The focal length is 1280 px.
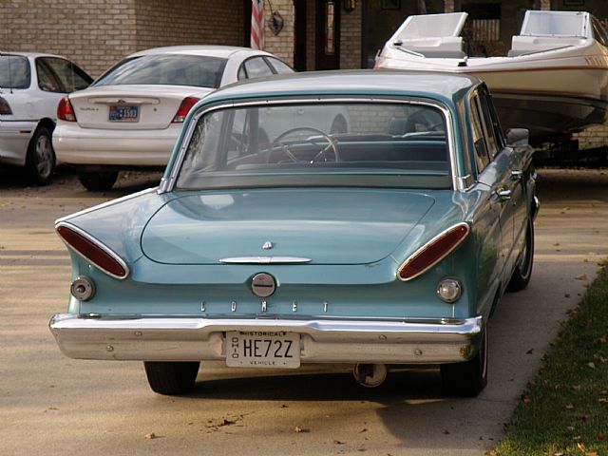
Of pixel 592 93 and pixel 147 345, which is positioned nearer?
pixel 147 345

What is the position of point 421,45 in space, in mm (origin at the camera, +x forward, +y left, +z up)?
(14484, -1329, 2072)

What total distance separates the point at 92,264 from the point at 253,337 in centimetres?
78

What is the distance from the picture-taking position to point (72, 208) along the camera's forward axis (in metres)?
13.5

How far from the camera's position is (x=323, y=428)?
5.73 meters

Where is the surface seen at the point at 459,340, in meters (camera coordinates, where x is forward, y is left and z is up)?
(5.23, -0.64, -0.46)

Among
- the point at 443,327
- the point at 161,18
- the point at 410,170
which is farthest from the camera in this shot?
the point at 161,18

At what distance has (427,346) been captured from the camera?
5.25m

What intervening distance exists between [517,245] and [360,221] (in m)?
2.23

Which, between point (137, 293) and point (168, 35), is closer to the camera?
point (137, 293)

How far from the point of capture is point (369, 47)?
23125 millimetres

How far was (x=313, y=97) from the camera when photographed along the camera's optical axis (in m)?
6.61

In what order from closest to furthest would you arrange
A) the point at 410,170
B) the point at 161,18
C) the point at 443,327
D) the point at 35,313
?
the point at 443,327
the point at 410,170
the point at 35,313
the point at 161,18

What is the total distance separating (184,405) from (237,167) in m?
1.28

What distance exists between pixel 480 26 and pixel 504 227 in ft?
55.0

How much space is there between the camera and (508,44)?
2273cm

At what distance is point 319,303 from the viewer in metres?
5.36

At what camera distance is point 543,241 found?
11.3m

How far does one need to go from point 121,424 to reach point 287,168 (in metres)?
1.58

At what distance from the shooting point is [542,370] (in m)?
6.68

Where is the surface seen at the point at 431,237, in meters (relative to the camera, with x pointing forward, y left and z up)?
(5.38, -0.54, -0.04)

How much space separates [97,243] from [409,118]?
1.89 m

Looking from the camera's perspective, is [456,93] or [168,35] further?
[168,35]
